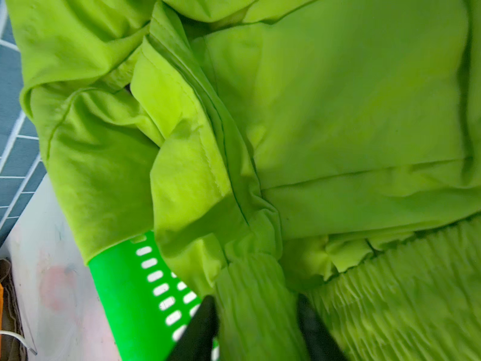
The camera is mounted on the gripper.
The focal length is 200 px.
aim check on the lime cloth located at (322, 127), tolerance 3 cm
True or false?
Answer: False.
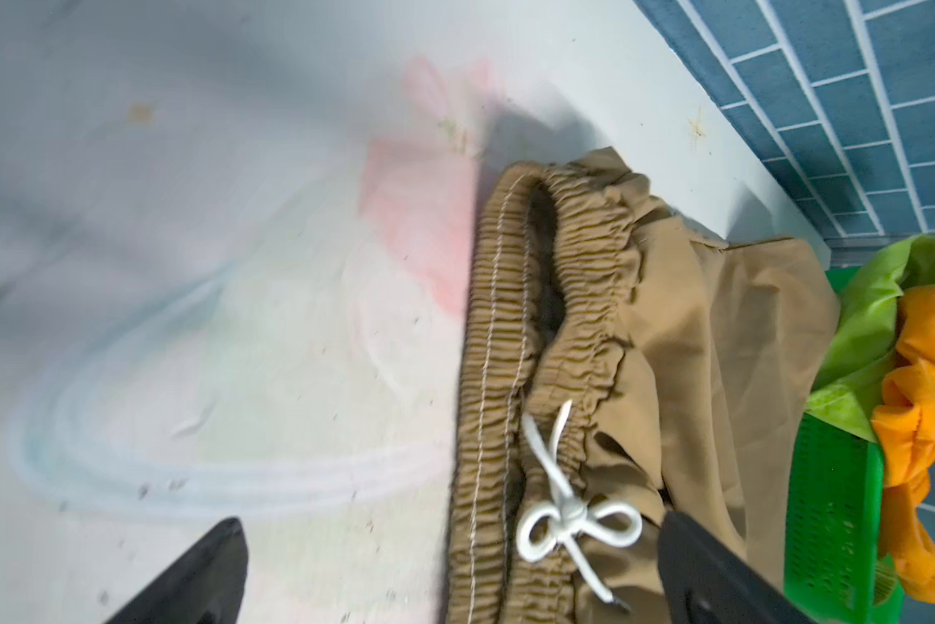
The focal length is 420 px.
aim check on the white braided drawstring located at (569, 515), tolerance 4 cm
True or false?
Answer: False.
